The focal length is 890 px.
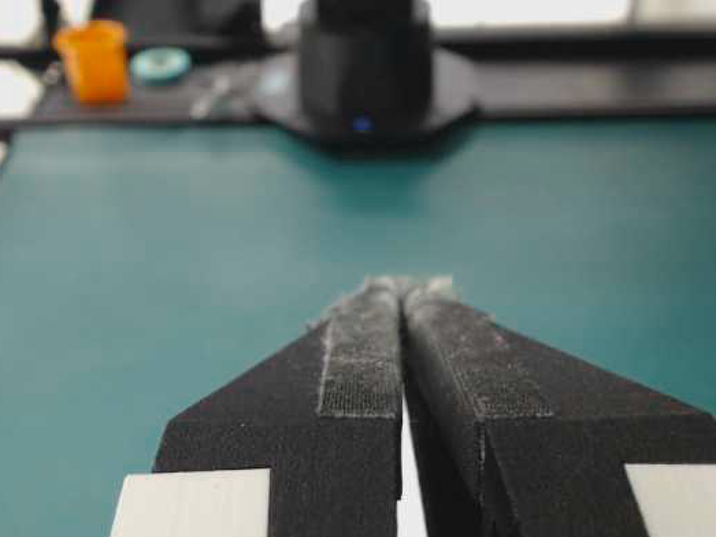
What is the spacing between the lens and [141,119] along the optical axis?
0.827 meters

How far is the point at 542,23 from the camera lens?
3.211 ft

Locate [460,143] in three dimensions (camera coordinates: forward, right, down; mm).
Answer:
(797, 91, -112)

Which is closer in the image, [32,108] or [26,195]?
[26,195]

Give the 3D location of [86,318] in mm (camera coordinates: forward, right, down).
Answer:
(599, -184, 34)

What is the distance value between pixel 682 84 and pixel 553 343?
42.8 cm

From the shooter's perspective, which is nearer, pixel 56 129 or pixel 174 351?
pixel 174 351

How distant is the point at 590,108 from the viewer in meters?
0.830

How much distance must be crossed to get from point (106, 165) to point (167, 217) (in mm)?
108

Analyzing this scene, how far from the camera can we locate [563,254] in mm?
655

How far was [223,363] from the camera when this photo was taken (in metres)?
0.560

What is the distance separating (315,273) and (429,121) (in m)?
0.215

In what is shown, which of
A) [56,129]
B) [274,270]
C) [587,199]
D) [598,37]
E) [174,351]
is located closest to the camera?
[174,351]

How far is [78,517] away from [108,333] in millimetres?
151

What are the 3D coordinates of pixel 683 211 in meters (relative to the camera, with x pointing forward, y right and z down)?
(0.701, 0.254, -0.044)

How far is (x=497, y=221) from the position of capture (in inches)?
27.25

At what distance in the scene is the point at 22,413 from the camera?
52.6cm

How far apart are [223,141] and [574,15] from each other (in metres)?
0.447

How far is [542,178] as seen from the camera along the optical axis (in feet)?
2.444

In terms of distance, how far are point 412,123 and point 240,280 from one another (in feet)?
0.774

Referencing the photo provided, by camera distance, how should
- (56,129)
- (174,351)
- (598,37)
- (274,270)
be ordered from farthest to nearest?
1. (598,37)
2. (56,129)
3. (274,270)
4. (174,351)

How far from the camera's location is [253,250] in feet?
2.176
